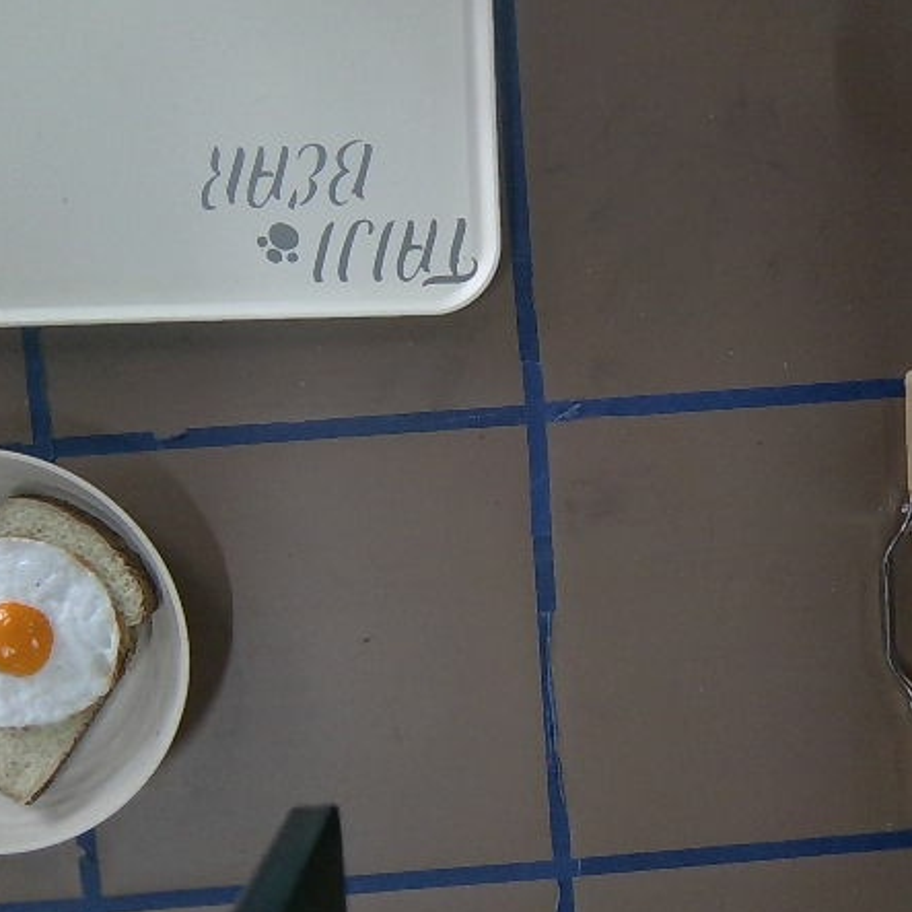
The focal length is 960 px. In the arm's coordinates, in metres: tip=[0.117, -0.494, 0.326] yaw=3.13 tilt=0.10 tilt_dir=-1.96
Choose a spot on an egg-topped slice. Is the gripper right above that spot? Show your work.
Egg-topped slice: pixel (23, 622)
Where the gripper would land: (559, 578)
Offset right in the picture ≈ -0.255 m
Offset up in the picture ≈ -0.011 m
Picture right, in the arm's axes = (cos(yaw), sin(yaw)) = (cos(3.13), sin(3.13)) = (-1.000, 0.012)
Picture up, in the arm's axes = (-sin(yaw), cos(yaw)) = (-0.012, -1.000)
Move = offset right × picture right + offset up × picture up = -0.255 × (-1.000, 0.012) + (-0.011) × (-0.012, -1.000) = (0.255, 0.008) m
Target = tip + move = (0.117, -0.494) + (0.255, 0.008) = (0.372, -0.486) m
Distance to move = √(0.255² + 0.008²) = 0.255 m
Lined up (within 0.02 m)? 0.255 ≥ 0.02, so no
